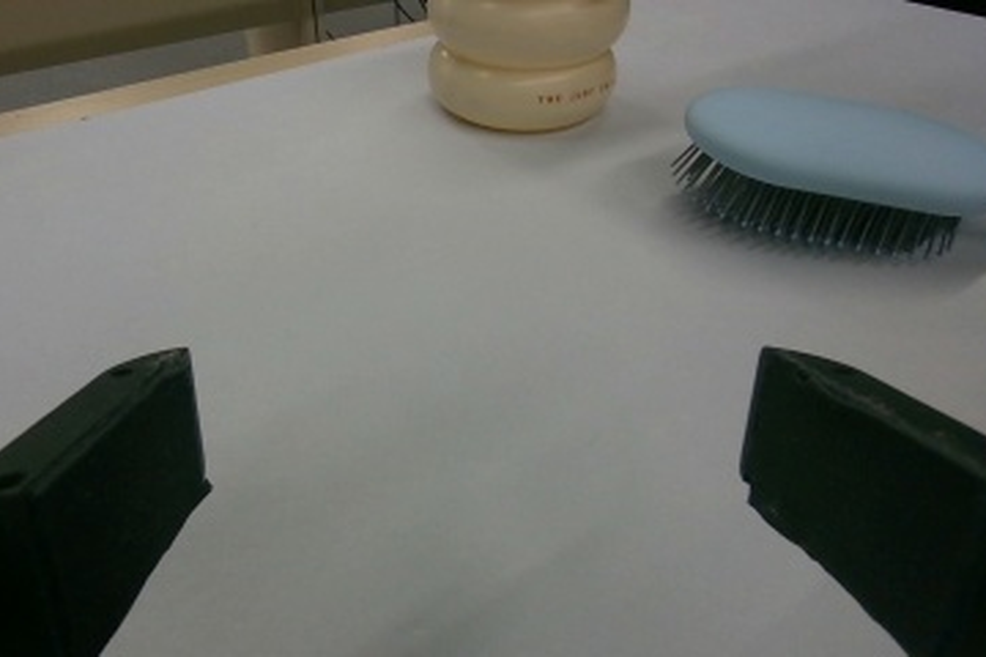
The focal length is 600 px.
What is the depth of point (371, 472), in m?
0.168
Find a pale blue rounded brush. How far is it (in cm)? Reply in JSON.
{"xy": [825, 171], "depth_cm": 21.8}
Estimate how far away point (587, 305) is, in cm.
21.9
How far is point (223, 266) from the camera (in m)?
0.235
